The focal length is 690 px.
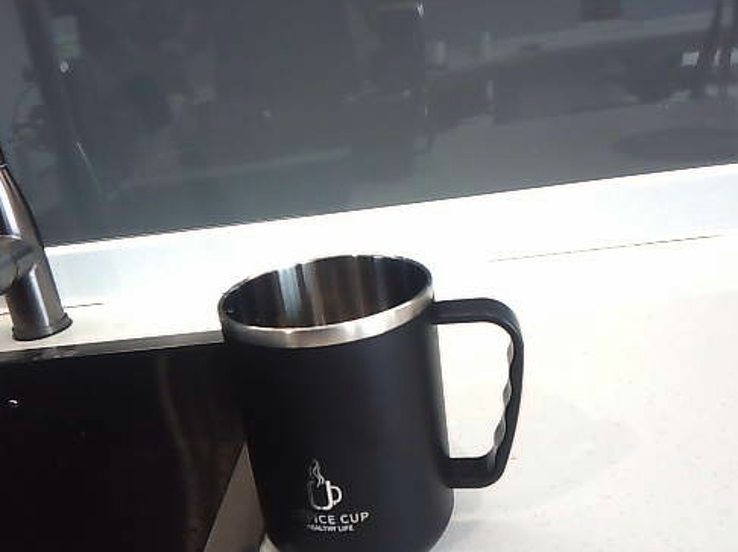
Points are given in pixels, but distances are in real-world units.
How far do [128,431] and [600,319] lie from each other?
355 millimetres

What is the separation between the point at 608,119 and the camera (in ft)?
1.94

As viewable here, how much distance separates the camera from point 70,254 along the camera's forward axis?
629mm

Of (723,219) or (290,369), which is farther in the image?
(723,219)

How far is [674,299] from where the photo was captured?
1.613ft

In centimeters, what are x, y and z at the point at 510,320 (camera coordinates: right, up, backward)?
(5.3, -1.7, -26.3)

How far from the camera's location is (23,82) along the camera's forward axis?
0.59m

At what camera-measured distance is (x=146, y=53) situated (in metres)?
0.58

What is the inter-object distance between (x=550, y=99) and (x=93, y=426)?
0.45 m

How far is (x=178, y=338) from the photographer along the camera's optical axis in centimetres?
51.6

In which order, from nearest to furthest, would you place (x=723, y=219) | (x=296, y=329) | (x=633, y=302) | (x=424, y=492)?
(x=296, y=329) → (x=424, y=492) → (x=633, y=302) → (x=723, y=219)

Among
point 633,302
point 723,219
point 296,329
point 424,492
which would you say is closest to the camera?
point 296,329

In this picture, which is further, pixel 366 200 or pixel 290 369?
pixel 366 200

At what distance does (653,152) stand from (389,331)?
1.450 feet

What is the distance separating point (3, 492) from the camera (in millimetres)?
540

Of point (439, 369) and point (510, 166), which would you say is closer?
point (439, 369)

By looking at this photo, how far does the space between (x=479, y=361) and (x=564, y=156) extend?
247 millimetres

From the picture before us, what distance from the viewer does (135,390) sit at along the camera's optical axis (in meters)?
0.51

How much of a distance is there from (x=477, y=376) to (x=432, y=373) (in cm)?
15.9

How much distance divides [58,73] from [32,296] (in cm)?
19.2

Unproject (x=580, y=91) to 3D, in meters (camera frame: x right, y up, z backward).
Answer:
(0.172, 0.150, -0.583)

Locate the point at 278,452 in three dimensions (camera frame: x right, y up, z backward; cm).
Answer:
(-3.4, -6.6, -25.5)

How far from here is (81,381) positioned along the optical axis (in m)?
0.51
